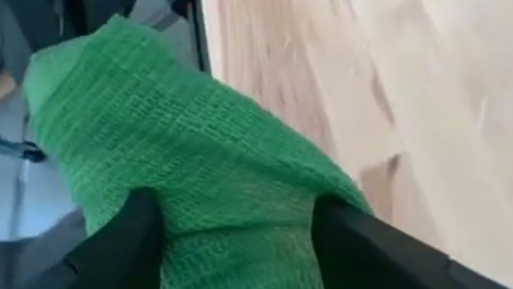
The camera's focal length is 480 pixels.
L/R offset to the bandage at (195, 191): 1.2 cm to the left
